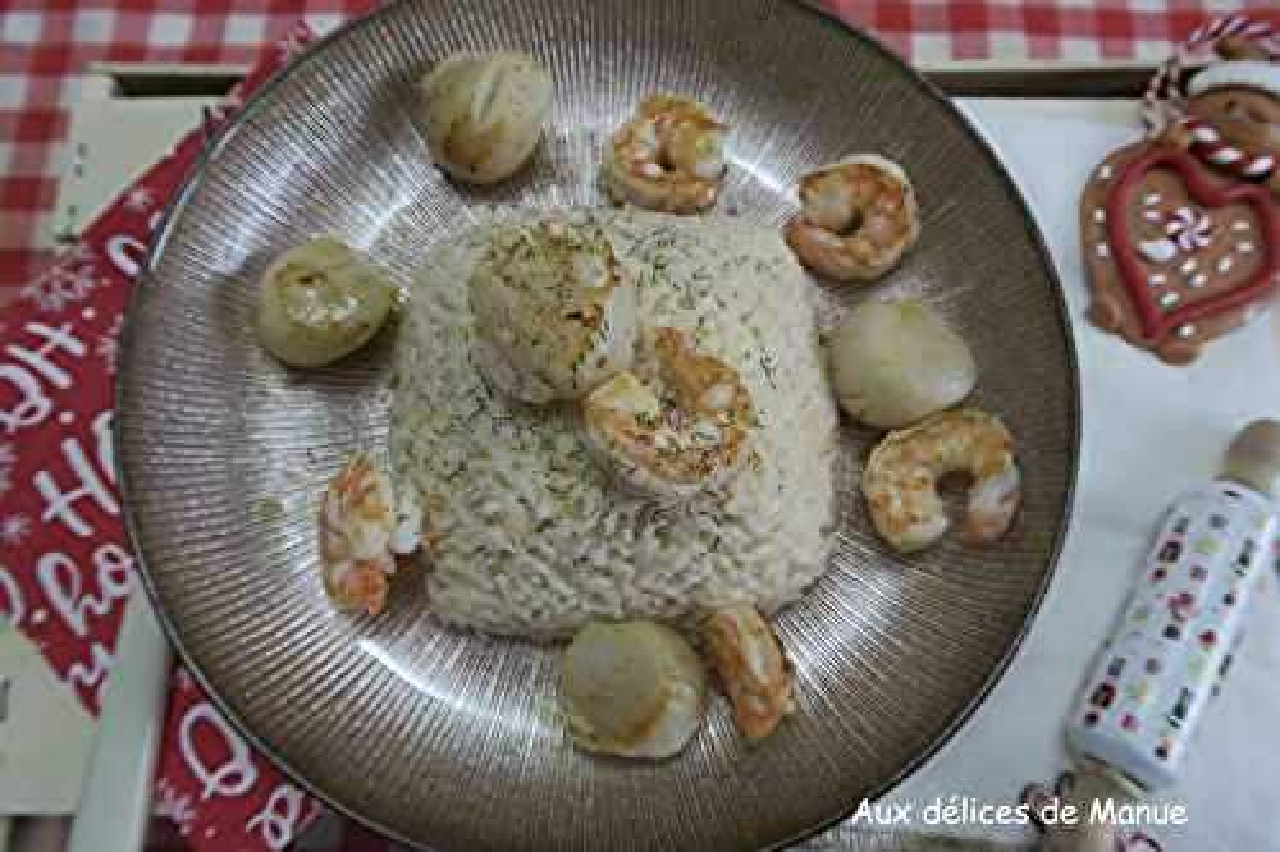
1. Tell me how wide the mound of white rice is. (in inches) Reply in plain English.
4.5 inches wide.
2. What's the range from the camera to the mound of white rice in inches? Reply in plain English.
It's roughly 17.4 inches from the lens.
